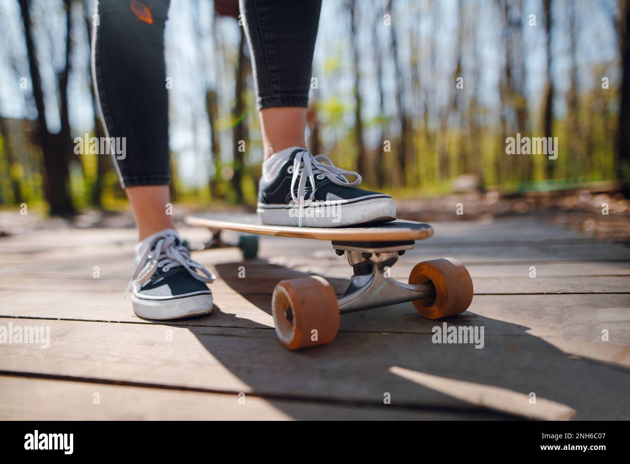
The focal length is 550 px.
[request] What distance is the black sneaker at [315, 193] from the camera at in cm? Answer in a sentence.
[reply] Relative to the camera, the black sneaker at [315, 193] sits at a depth of 73.7 cm.
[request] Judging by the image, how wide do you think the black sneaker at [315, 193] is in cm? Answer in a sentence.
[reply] To fit around the black sneaker at [315, 193], the fingers should spread 9.8 cm.
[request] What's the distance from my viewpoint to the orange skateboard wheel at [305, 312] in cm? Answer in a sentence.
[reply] The camera is separated from the orange skateboard wheel at [305, 312] by 59.5 cm.
